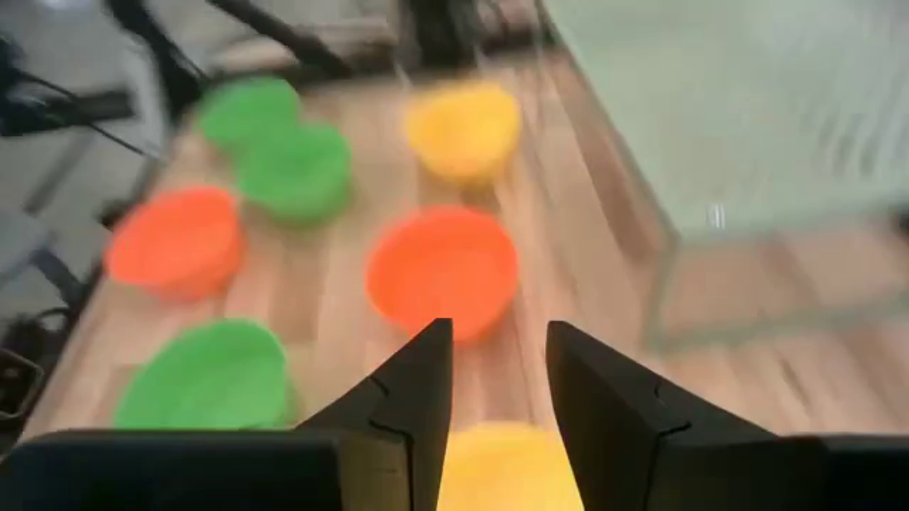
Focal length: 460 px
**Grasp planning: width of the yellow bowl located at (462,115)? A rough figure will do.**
0.12 m

